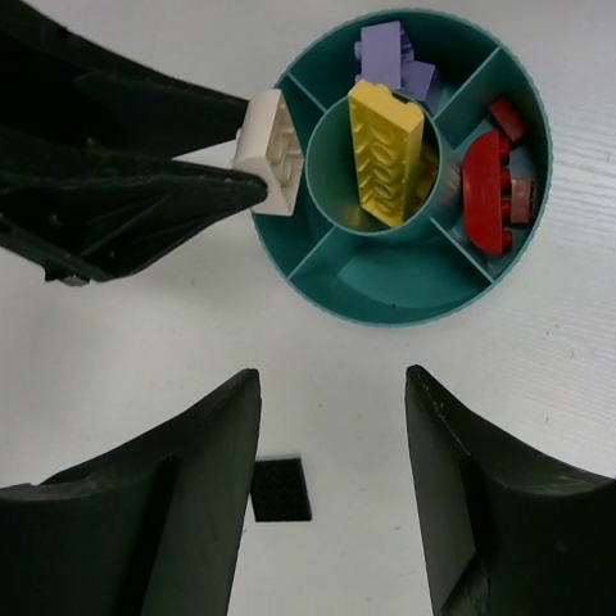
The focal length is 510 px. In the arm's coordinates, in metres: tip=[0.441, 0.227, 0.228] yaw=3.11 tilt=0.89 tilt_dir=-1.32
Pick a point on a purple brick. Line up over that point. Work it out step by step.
Purple brick: at (420, 76)
Spot straight below the gripper: (440, 330)
Offset right in the image ~ 0.002 m
Offset up in the image ~ 0.137 m
Image right, in the arm's axes = (cos(yaw), sin(yaw)) = (cos(3.11), sin(3.11)) = (-1.000, 0.032)
Image up, in the arm's axes = (-sin(yaw), cos(yaw)) = (-0.032, -1.000)
Move = offset right * image right + offset up * image up = 0.002 * (-1.000, 0.032) + 0.137 * (-0.032, -1.000) = (-0.006, -0.137) m
Target = tip + move = (0.441, 0.227) + (-0.006, -0.137) = (0.435, 0.090) m
Length of the move = sqrt((-0.006)**2 + (-0.137)**2) = 0.137 m
Already lined up (within 0.02 m)? 0.137 >= 0.02, so no
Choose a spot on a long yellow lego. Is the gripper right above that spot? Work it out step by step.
Long yellow lego: at (386, 125)
Spot straight below the gripper: (440, 330)
Offset right in the image ~ 0.000 m
Offset up in the image ~ 0.094 m
Image right, in the arm's axes = (cos(yaw), sin(yaw)) = (cos(3.11), sin(3.11)) = (-1.000, 0.032)
Image up, in the arm's axes = (-sin(yaw), cos(yaw)) = (-0.032, -1.000)
Move = offset right * image right + offset up * image up = 0.000 * (-1.000, 0.032) + 0.094 * (-0.032, -1.000) = (-0.003, -0.094) m
Target = tip + move = (0.441, 0.227) + (-0.003, -0.094) = (0.438, 0.133) m
Length of the move = sqrt((-0.003)**2 + (-0.094)**2) = 0.094 m
Lined up (within 0.02 m)? 0.094 >= 0.02, so no
